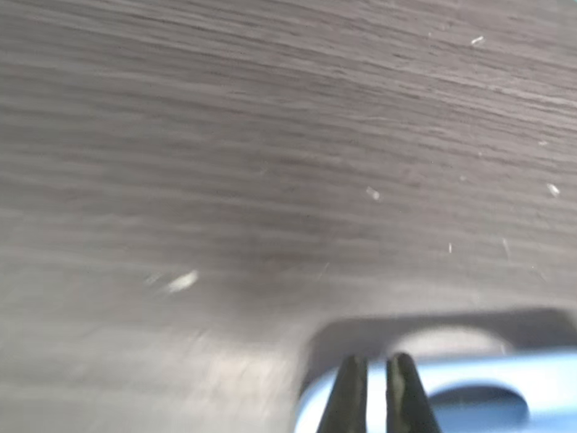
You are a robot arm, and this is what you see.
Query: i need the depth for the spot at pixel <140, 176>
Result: 12.5 cm.
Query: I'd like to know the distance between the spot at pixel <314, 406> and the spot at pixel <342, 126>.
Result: approx 7.9 cm
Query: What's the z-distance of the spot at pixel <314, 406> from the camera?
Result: Somewhere near 13.4 cm.
